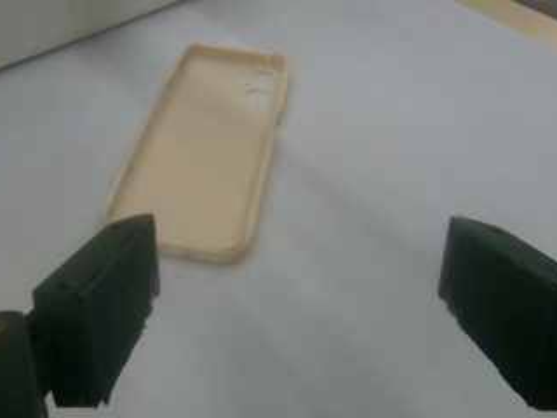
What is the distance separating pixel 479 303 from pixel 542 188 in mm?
195

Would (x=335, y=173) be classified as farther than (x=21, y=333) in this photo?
Yes

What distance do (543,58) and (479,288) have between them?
32.0 cm

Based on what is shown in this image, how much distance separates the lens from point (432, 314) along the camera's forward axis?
18.8cm

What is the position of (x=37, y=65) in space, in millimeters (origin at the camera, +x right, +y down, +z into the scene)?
(-177, -105, 269)

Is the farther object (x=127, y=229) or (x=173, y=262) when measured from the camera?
(x=173, y=262)

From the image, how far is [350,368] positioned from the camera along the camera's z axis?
0.172 metres

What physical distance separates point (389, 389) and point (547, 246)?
0.413 feet

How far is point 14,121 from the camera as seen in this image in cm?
23.9

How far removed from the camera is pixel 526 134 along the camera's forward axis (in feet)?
0.865

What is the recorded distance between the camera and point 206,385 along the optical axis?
0.163 m

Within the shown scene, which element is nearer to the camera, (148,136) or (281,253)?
(281,253)

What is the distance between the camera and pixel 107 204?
20.5 cm

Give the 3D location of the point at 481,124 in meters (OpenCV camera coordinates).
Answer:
(0.141, -0.059, 0.267)

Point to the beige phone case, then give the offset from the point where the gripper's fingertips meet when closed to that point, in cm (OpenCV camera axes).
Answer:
(202,164), offset (-5.1, -3.4, 11.7)

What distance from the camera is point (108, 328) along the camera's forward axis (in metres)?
0.071

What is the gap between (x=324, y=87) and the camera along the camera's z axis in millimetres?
276

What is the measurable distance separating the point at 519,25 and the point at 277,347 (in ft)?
1.320
